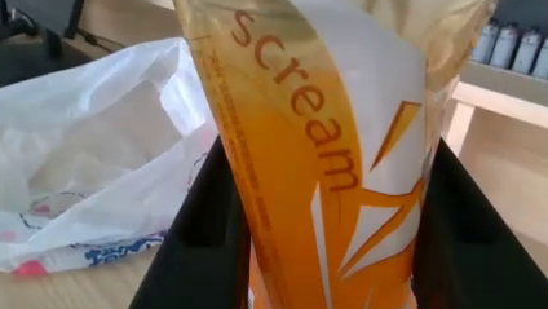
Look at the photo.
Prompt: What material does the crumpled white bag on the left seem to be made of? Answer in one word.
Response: Plastic

Prompt: How much further from the camera does the point at (123, 84) appear to be than the point at (503, 296), in centimetres?
Response: Around 43.1 centimeters, I think.

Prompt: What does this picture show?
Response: An orange and white package with printed lettering is held up close to the camera between dark gripper fingers, with a crumpled white bag on the left and a light wooden shelf unit on the right.

Prompt: So how far away from us is the point at (27, 135) in this picture, in centimetres?
Response: Roughly 44.1 centimeters from the viewpoint.

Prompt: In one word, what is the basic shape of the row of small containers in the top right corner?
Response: Cylindrical

Prompt: Seen from the camera, which is farther off, the point at (56, 207) or the point at (82, 278)?
Response: That would be the point at (56, 207).

Prompt: What's the distance to the point at (328, 124) from the camera position, in centimetres?
Response: Somewhere near 6.7 centimeters.

